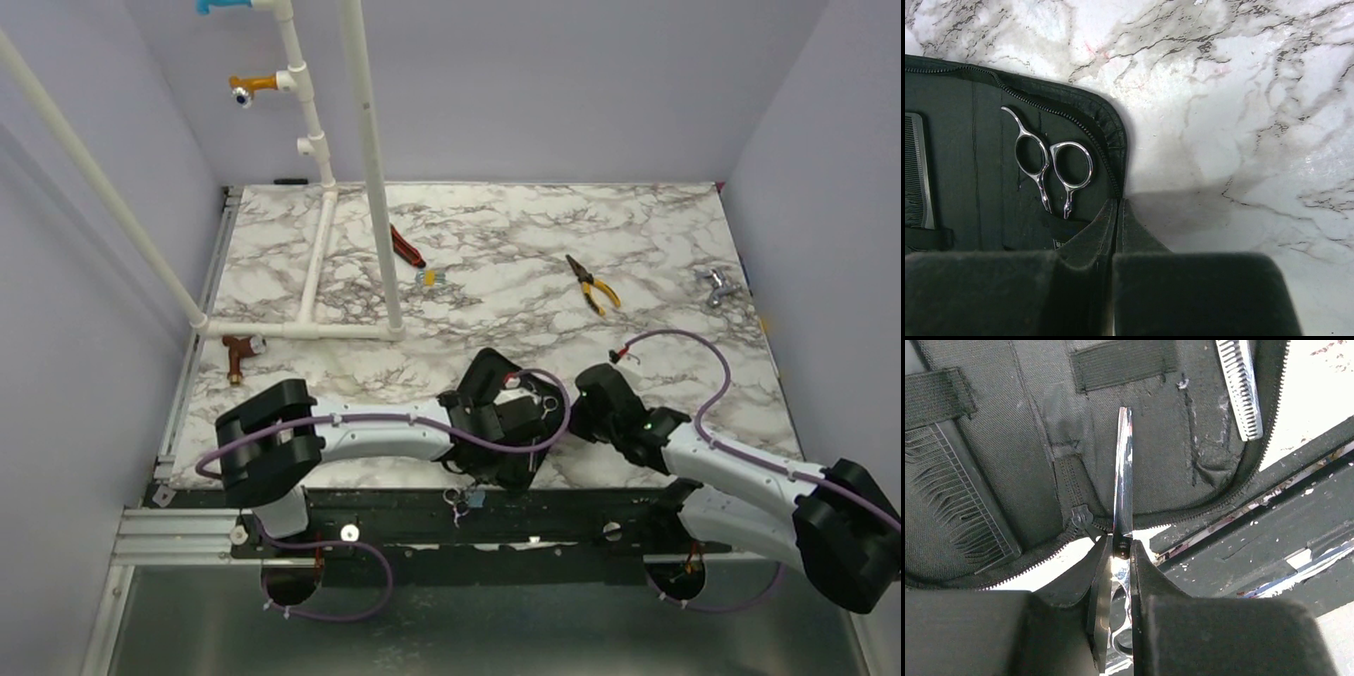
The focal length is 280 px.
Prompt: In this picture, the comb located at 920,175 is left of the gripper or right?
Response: left

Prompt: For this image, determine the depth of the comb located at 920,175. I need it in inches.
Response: 7.6

